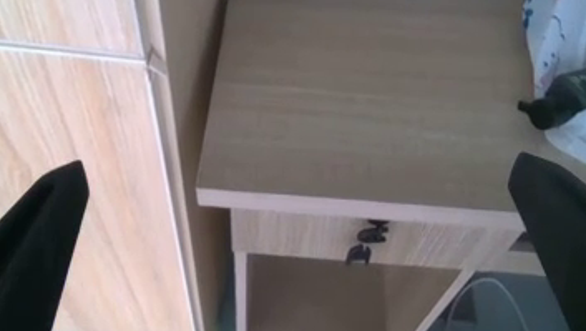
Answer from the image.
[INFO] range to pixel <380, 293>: 1050 mm
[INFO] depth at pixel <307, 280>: 1048 mm
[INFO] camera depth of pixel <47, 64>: 419 mm
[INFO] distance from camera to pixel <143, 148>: 496 mm
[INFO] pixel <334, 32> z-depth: 611 mm
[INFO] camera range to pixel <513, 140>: 541 mm
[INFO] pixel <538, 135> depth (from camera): 548 mm
